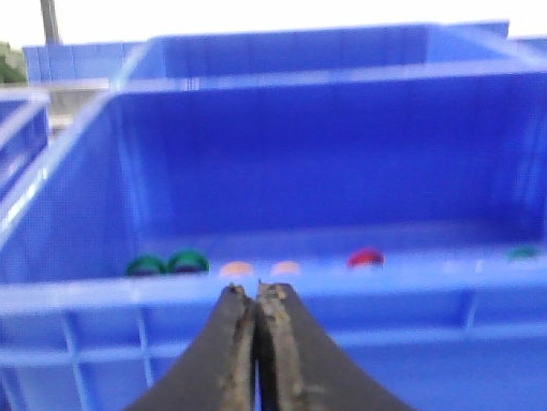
### Can you estimate how far the point at [161, 355] is from the point at [452, 100]?
(a) 38.7 centimeters (b) 78.7 centimeters
(a)

### Am I right that the point at [31, 118] is closer to the camera than the point at [1, 280], or not?
(a) No (b) Yes
(a)

### Give me the range from the camera to the point at [161, 355].
(a) 21.9 centimeters (b) 40.1 centimeters
(a)

### What's the depth of the point at [174, 294] in this frame?
(a) 44.5 centimeters (b) 20.3 centimeters (c) 97.4 centimeters (d) 213.6 centimeters
(b)

### How far from the camera would you say the point at [523, 297] is?
(a) 7.7 centimeters (b) 21.7 centimeters (c) 12.9 centimeters (d) 36.3 centimeters
(b)

### Please tell me whether the point at [94, 362] or the point at [452, 100] is farther from the camera.
(a) the point at [94, 362] (b) the point at [452, 100]
(b)

